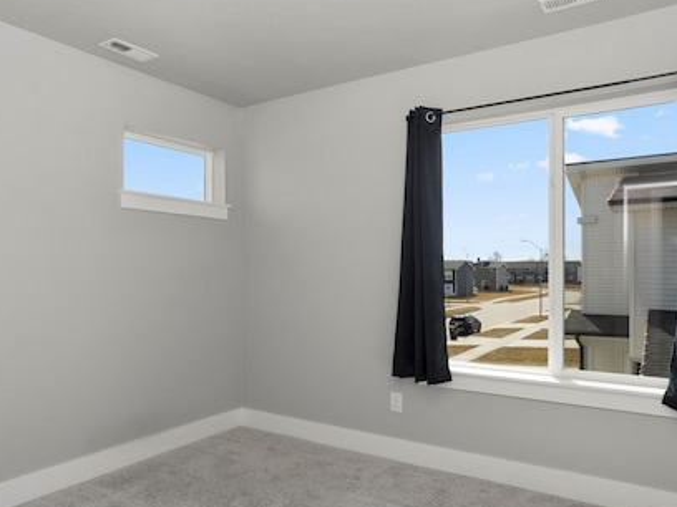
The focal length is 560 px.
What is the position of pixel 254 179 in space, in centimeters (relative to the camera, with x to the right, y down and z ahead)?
(-64, -55, 423)

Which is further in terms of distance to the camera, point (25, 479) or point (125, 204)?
point (125, 204)

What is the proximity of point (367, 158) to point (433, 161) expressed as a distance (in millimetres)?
502

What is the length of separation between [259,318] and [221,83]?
1691mm

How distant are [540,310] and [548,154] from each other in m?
0.88

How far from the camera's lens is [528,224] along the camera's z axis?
3.29 meters

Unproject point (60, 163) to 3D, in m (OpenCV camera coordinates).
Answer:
(-1.52, -0.49, 3.01)

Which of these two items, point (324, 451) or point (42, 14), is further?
point (324, 451)

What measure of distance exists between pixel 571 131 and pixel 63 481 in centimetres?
337

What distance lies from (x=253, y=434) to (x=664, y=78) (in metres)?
3.25

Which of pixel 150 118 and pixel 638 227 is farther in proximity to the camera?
pixel 150 118

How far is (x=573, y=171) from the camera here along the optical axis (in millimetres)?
3160

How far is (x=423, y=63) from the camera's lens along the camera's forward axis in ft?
11.5

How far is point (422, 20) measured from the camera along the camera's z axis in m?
2.89

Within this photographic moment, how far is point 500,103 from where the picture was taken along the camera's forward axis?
3.26m

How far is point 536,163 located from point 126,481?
2.93 metres

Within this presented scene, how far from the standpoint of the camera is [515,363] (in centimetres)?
332

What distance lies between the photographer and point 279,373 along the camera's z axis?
4.05 metres

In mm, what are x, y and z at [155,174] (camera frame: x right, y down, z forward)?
(-1230, -524, 3708)

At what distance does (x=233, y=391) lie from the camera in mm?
4156

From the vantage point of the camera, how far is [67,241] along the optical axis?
3037 millimetres
